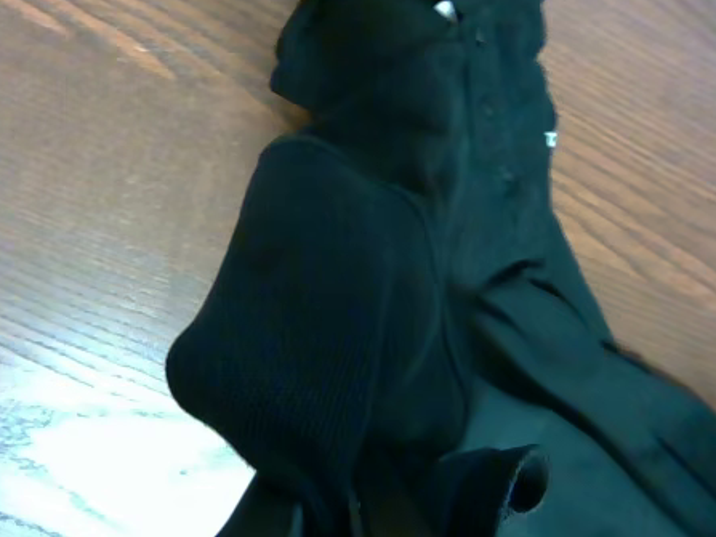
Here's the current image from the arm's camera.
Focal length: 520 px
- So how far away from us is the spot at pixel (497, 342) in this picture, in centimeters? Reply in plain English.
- The spot at pixel (497, 342) is at a depth of 33.2cm.
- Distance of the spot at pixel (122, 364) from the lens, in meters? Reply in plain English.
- The range from the camera to the spot at pixel (122, 364) is 0.287m.
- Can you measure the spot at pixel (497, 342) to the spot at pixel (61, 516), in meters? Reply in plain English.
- Measured in 3D, the distance from the spot at pixel (497, 342) to the spot at pixel (61, 516) is 0.273m.
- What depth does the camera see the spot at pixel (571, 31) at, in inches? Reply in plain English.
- Seen from the camera, the spot at pixel (571, 31) lies at a depth of 14.8in.
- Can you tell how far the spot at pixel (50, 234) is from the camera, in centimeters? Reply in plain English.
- The distance between the lens and the spot at pixel (50, 234) is 27.6cm.
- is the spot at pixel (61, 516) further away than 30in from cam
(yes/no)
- no
